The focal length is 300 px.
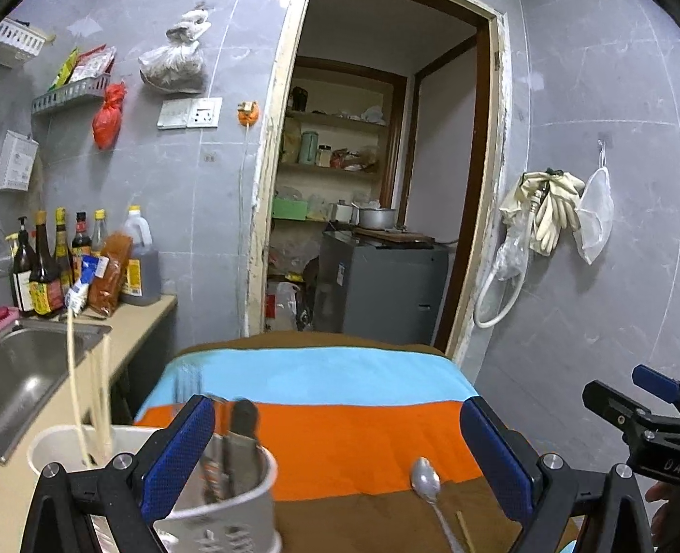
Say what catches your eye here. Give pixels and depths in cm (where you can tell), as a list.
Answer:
- sink [9,378]
- white utensil caddy [227,532]: 12.3 cm
- striped cloth [324,378]: 44.8 cm

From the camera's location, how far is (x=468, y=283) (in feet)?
3.21

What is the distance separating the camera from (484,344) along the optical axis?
1007 millimetres

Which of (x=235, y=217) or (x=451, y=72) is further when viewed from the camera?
(x=451, y=72)

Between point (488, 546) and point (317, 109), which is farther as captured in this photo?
point (317, 109)

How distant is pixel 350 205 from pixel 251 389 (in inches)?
71.85

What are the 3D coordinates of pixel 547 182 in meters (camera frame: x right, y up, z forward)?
(0.604, 0.297, 0.690)

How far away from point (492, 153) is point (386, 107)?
4.625 feet

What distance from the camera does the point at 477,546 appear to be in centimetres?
17.6

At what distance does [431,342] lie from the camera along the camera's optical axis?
1.46 meters

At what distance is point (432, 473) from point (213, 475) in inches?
9.30

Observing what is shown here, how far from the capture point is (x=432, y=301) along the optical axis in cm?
138.8

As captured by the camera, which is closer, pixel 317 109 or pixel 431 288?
pixel 431 288

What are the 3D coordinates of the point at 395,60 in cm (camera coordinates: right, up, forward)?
(40.8, 163.5, 176.8)

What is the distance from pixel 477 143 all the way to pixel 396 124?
3.841 feet

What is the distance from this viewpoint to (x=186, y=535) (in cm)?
10.8

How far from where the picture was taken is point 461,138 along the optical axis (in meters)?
1.29

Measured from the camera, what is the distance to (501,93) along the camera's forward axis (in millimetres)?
782
